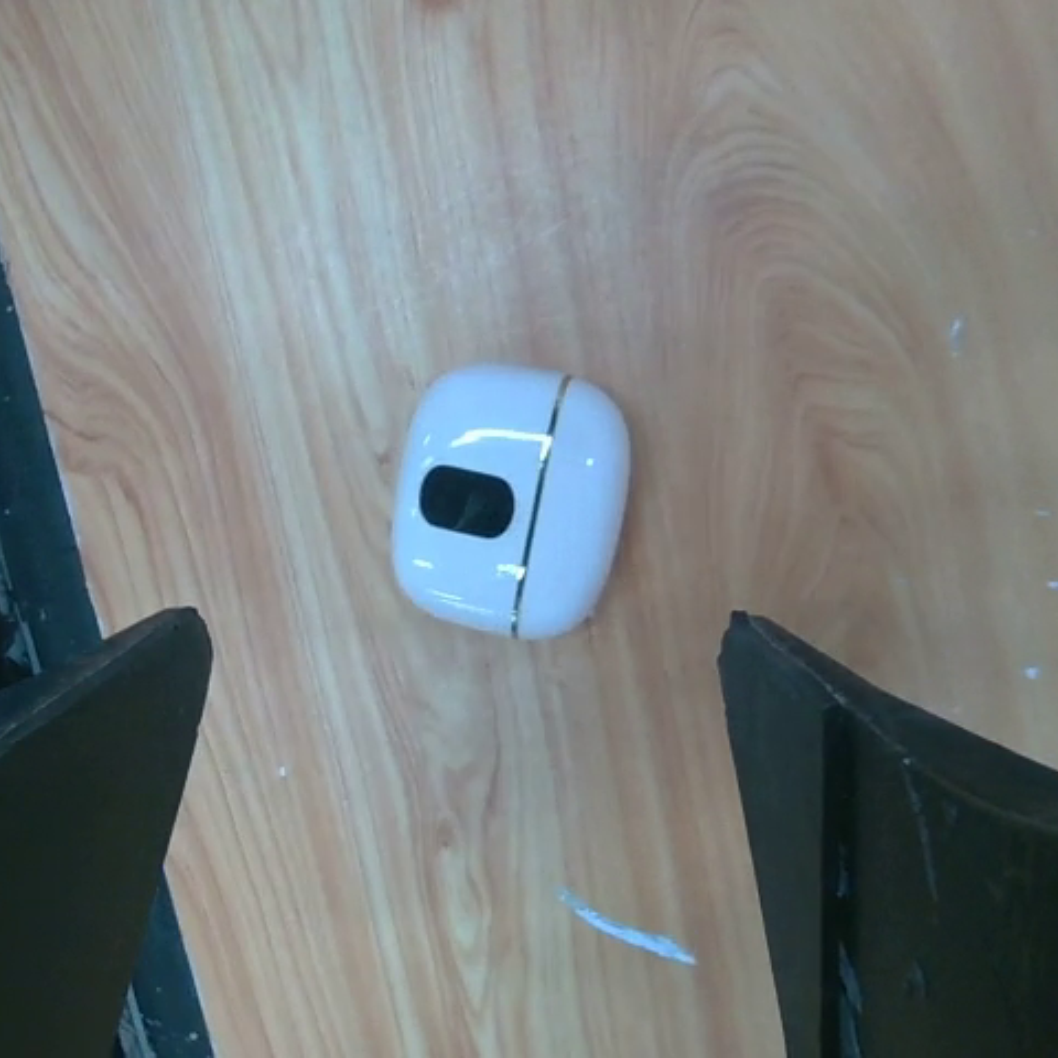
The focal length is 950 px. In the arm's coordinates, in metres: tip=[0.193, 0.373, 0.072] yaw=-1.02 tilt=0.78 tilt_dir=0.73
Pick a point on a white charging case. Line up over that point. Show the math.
White charging case: pixel (516, 452)
Going straight down, the gripper lands at: (492, 597)
Gap right in the picture ≈ 0.006 m
Gap up in the picture ≈ 0.028 m
Picture right, in the arm's axes = (cos(yaw), sin(yaw)) = (cos(-1.02), sin(-1.02)) = (0.523, -0.852)
Picture up, in the arm's axes = (-sin(yaw), cos(yaw)) = (0.852, 0.523)
Move = gap right × picture right + gap up × picture up = 0.006 × (0.523, -0.852) + 0.028 × (0.852, 0.523) = (0.027, 0.010) m
New position = tip + move = (0.193, 0.373) + (0.027, 0.010) = (0.220, 0.383) m
Length of the move = √(0.027² + 0.010²) = 0.029 m
Lined up before moving (within 0.02 m)? 0.029 ≥ 0.02, so no
